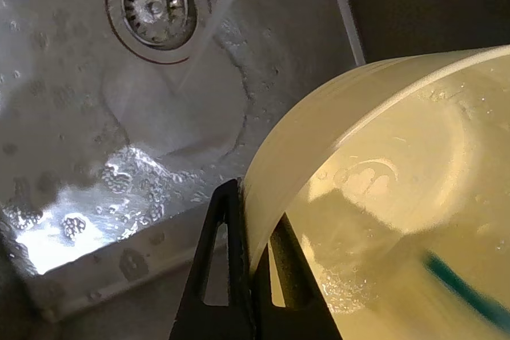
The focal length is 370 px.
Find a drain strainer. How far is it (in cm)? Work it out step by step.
Pixel: (160, 20)
Opposite edges: (127, 25), (195, 25)
Apparent size = 195 - 127 = 68 px
Real size ≈ 7.6 cm
Distance = focal length × real size / apparent size = 370 × 7.6 / 68 = 41.4 cm
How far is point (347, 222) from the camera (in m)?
0.166
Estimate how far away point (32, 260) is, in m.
0.375
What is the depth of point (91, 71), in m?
0.390
